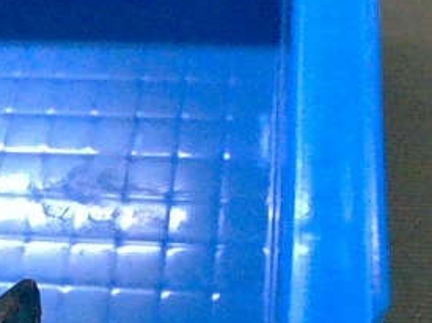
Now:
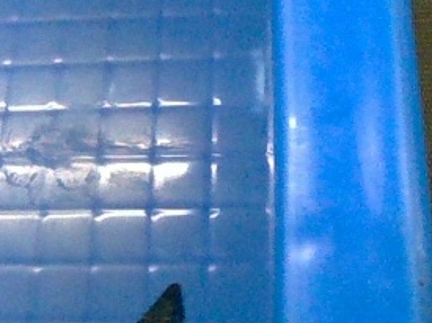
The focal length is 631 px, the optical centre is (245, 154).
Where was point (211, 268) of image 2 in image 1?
[215, 297]
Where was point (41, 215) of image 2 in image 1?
[71, 243]
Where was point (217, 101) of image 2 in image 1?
[227, 155]
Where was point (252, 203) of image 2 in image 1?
[252, 243]
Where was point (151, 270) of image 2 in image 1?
[164, 295]
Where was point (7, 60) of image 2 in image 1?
[50, 109]
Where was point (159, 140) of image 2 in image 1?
[176, 185]
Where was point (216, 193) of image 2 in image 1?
[222, 233]
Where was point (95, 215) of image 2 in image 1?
[117, 245]
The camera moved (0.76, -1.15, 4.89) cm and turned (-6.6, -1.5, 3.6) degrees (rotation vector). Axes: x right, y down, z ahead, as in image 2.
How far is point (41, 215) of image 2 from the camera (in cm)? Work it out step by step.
Same point in image 1: (71, 243)
Lens distortion: small
With the camera's turn undone = (71, 243) rotated by (6.6, 1.5, -3.6) degrees = (94, 179)
Shift in x = 94 - 41 = 53 px
Pixels from centre = 94 - 245 = -151 px
Depth = (focal length * move right - pixels from centre * move ahead) / shift = (631 * 0.76 - (-151) * 4.89) / 53 = (479.56 - (-738.39)) / 53 = 1217.95 / 53 = 23.0 cm
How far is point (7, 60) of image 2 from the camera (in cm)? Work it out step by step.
Same point in image 1: (50, 109)
Lens distortion: small
With the camera's turn undone = (50, 109) rotated by (6.6, 1.5, -3.6) degrees = (61, 48)
Shift in x = 61 - 7 = 54 px
Pixels from centre = 61 - 245 = -184 px
Depth = (focal length * move right - pixels from centre * move ahead) / shift = (631 * 0.76 - (-184) * 4.89) / 54 = (479.56 - (-899.76)) / 54 = 1379.32 / 54 = 25.5 cm
